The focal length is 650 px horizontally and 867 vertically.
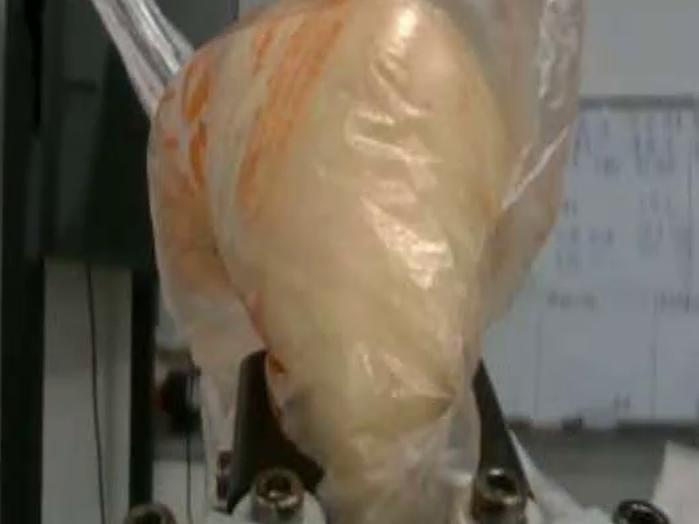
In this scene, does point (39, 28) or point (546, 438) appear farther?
point (546, 438)

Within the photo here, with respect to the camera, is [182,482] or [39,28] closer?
[39,28]

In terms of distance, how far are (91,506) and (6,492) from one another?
0.41m

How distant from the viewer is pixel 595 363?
2.51 metres

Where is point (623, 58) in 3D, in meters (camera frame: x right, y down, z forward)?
(1.032, -0.573, 2.602)

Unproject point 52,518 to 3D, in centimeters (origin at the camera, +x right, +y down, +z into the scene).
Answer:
(-49.4, 31.9, 100.8)

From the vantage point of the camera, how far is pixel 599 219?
251.9 cm

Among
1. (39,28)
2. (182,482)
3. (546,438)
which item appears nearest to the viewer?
(39,28)

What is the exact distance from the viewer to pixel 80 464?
1106 mm

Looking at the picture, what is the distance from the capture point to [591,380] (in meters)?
2.50

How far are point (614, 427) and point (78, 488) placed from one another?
2.03 meters

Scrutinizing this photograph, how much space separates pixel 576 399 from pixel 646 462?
1.318 feet

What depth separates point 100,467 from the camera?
119.1 centimetres

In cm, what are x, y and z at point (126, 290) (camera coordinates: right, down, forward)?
(-46.3, 4.3, 130.1)

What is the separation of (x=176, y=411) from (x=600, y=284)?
5.300ft

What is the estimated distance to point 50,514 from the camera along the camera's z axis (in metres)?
0.99

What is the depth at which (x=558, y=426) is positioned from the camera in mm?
2474

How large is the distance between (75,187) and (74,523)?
0.55m

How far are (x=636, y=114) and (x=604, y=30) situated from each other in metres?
0.28

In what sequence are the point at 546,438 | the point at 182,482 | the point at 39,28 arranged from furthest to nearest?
the point at 546,438
the point at 182,482
the point at 39,28

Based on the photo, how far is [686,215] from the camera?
8.266 feet

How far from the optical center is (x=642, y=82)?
2596 mm
